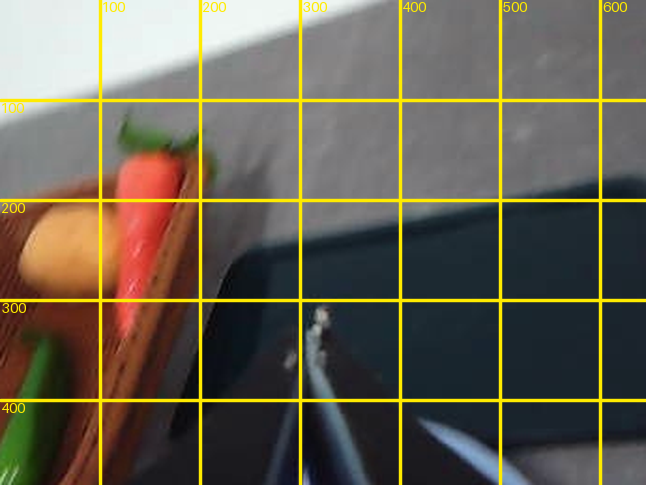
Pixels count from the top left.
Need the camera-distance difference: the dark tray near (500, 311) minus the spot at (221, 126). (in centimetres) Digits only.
-27.5
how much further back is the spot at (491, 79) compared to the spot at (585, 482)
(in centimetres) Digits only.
23.6
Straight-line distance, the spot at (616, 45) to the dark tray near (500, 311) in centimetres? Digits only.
23.3
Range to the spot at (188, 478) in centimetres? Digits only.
8.6
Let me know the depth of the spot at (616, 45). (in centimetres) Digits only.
55.3
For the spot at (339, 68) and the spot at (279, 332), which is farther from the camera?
spot at (339, 68)
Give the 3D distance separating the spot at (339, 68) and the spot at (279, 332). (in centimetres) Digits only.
28.7
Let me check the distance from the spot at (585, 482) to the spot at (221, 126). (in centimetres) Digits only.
44.2
